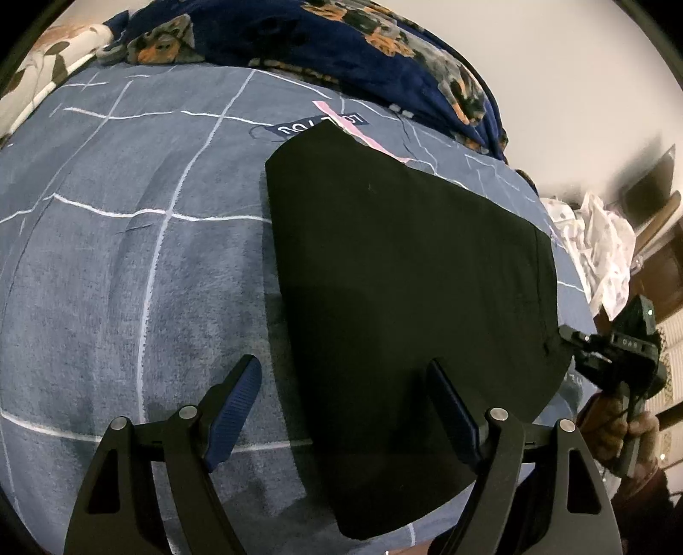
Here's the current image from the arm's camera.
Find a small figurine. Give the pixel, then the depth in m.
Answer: There isn't a small figurine in this view.
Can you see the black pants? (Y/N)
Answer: Y
